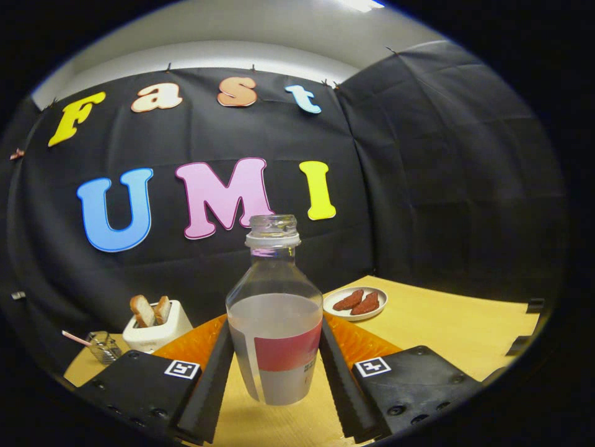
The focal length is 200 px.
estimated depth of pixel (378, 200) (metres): 1.087
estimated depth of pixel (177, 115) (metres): 0.613
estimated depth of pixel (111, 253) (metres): 0.449
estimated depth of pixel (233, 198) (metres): 0.708
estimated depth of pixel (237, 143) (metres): 0.742
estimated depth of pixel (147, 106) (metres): 0.537
